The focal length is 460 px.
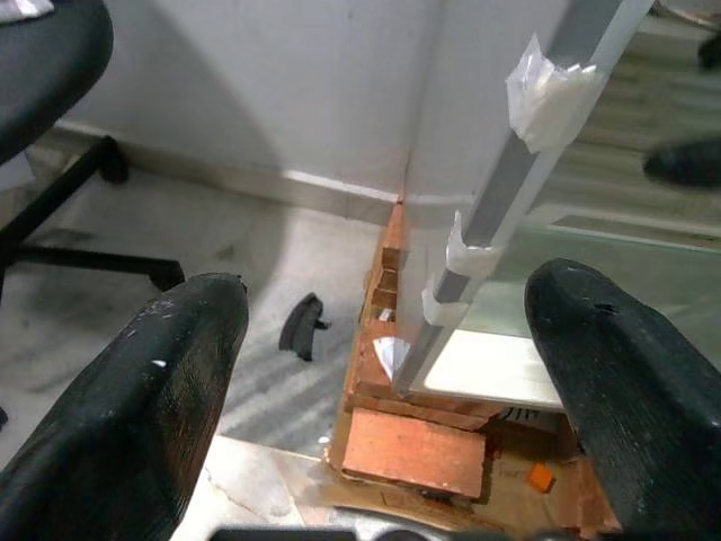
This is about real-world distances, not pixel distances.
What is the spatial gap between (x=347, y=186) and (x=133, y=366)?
87.2 centimetres

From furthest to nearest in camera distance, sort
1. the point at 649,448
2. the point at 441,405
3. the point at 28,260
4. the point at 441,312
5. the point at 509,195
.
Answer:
the point at 28,260, the point at 441,405, the point at 441,312, the point at 509,195, the point at 649,448

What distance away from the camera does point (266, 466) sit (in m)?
0.73

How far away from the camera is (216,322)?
0.08 meters

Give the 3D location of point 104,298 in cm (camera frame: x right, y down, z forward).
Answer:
(-47.8, 4.9, 85.2)

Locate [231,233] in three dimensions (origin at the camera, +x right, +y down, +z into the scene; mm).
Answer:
(-263, -76, 930)

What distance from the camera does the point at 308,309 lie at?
864mm

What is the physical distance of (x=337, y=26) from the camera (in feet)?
2.18

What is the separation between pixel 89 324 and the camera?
0.83 metres

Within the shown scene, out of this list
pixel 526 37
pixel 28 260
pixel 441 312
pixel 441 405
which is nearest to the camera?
pixel 526 37

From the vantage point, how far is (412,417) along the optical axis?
27.68 inches

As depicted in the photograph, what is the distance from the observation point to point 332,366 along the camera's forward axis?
82.2cm

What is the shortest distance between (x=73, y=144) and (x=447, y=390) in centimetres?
91.8

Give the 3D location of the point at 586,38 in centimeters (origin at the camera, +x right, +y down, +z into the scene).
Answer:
(8.7, -9.0, 17.6)

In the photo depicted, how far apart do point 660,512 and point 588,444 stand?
0.053ft

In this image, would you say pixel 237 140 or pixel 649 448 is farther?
pixel 237 140

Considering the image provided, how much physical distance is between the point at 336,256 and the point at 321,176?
0.16 metres

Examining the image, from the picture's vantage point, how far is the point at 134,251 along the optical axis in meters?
0.89

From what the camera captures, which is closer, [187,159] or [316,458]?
[316,458]

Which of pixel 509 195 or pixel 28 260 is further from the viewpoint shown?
pixel 28 260

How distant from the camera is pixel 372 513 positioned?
0.70 meters

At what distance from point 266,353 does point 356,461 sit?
260 mm

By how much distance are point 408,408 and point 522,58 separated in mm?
558
